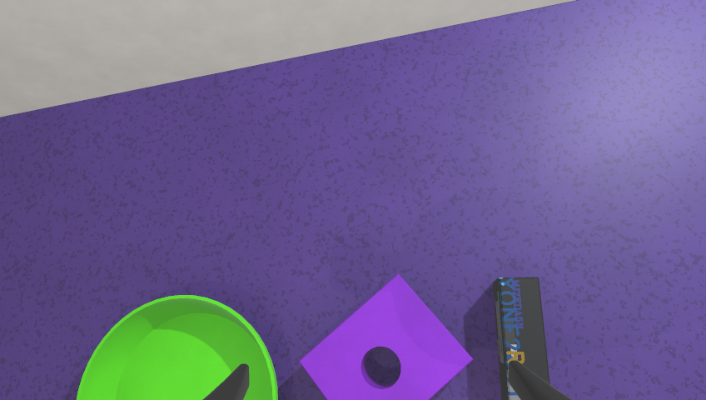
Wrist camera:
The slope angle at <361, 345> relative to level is 0 degrees.
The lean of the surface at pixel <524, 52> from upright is 90 degrees.
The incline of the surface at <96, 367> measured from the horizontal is 78 degrees.
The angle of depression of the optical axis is 72 degrees.
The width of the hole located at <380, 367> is 0.8 inches.
